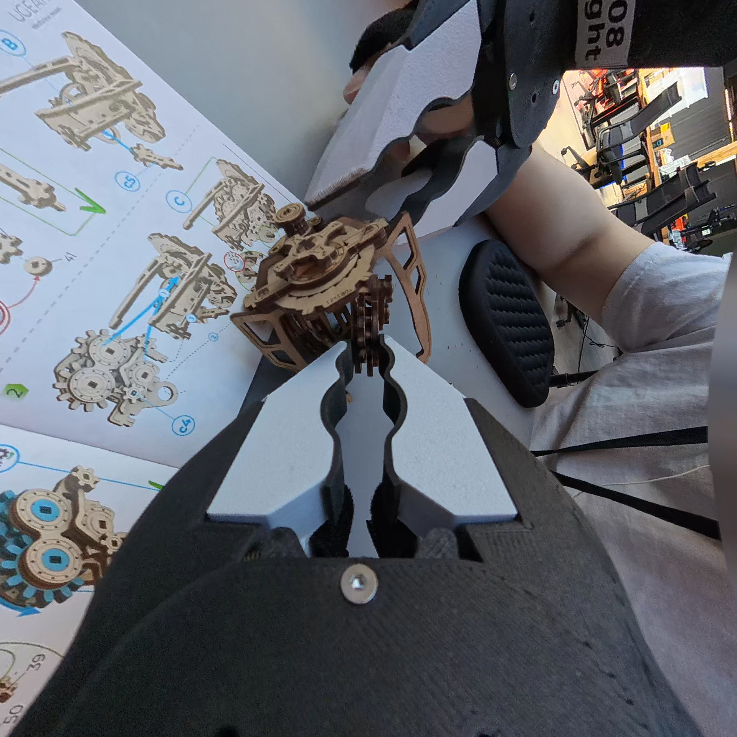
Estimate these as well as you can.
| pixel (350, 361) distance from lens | 13 centimeters |
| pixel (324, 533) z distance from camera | 16 centimeters |
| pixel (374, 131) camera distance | 12 centimeters |
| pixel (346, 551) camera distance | 17 centimeters |
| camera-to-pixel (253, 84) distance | 17 centimeters |
